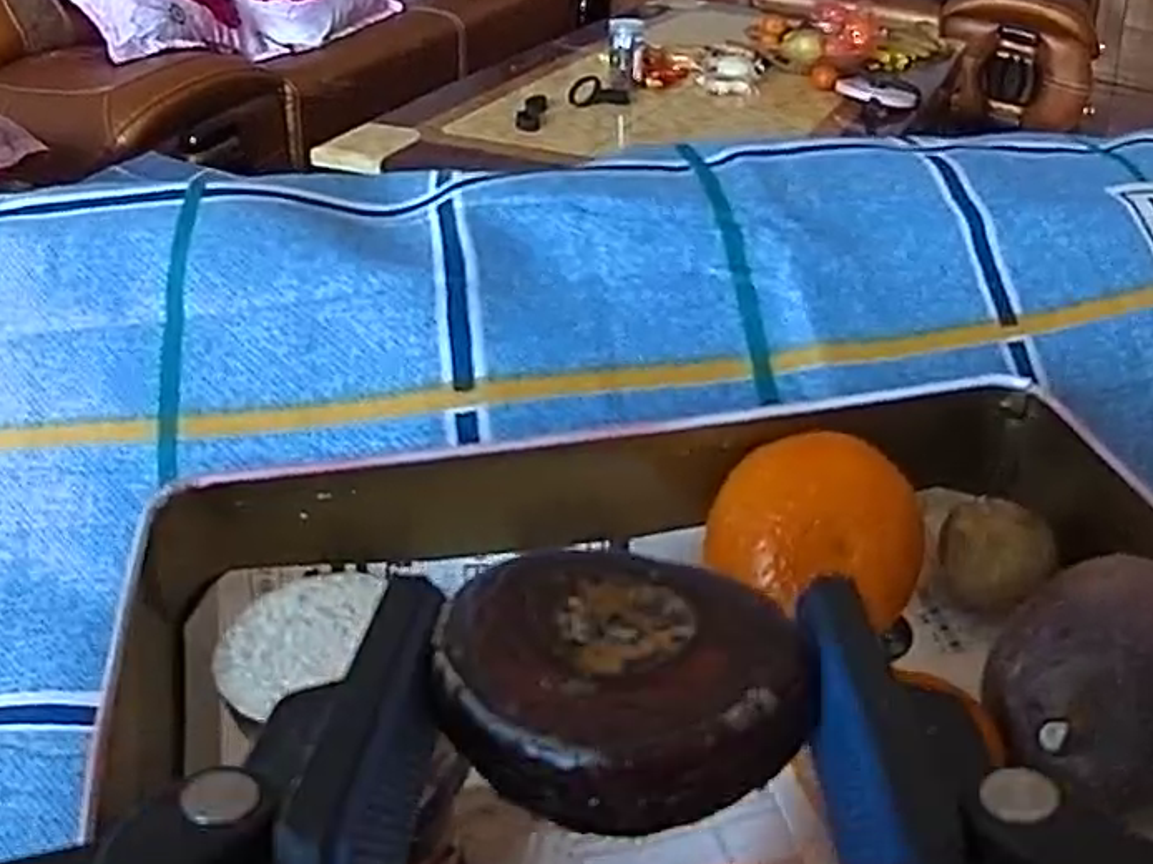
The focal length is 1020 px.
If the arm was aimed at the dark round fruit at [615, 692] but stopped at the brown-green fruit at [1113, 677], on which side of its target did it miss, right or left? Right.
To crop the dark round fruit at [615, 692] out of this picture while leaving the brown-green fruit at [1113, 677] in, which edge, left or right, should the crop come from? Left.
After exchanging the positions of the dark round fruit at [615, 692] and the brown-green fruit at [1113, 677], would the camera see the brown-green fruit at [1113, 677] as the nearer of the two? Yes.
